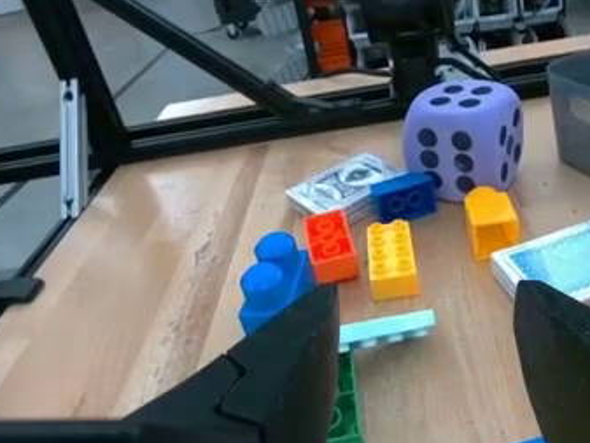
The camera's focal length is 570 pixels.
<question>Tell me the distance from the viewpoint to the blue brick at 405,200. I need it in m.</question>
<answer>0.456 m</answer>
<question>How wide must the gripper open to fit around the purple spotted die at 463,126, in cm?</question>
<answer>9.8 cm</answer>
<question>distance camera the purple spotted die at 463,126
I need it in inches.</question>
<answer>16.9 in</answer>
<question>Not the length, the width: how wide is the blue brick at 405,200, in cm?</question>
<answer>4.8 cm</answer>
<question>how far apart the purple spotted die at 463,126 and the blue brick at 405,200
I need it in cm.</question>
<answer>7.4 cm</answer>
